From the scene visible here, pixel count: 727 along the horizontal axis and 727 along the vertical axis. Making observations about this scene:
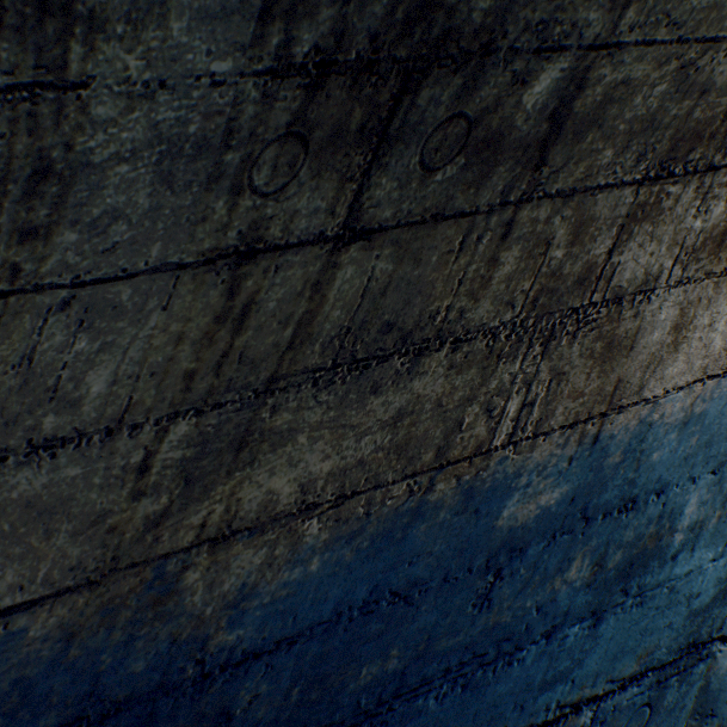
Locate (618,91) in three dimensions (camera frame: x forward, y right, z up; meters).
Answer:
(0.86, 0.56, 0.59)

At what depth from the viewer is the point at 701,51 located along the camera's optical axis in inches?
34.3

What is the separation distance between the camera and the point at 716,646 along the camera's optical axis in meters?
1.15

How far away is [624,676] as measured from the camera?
1068 mm

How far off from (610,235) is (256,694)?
1.33m

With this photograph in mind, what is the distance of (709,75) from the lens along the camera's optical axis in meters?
0.91

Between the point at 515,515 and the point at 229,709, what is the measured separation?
30.2 inches

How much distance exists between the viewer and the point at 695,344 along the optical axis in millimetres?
1048

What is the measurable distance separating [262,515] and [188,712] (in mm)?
435

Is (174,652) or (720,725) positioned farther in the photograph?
(720,725)

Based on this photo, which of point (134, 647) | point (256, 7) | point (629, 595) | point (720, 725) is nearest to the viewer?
point (256, 7)

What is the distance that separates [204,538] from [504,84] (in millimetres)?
1086

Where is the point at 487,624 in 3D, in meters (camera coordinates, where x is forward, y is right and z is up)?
(0.94, 0.31, -0.65)

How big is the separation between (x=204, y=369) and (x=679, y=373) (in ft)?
3.94

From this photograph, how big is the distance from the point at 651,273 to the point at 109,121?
1214 millimetres

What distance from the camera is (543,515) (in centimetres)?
96

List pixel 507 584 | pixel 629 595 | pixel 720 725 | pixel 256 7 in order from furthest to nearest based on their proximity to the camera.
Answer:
pixel 720 725
pixel 629 595
pixel 507 584
pixel 256 7

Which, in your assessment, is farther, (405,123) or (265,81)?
(405,123)

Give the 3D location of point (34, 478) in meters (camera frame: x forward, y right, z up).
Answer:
(0.68, -0.60, -0.21)

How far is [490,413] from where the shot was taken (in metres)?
0.90

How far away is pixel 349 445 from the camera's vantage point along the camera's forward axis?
2.70ft

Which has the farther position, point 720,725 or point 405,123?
point 720,725

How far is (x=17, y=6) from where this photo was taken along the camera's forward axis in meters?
0.52
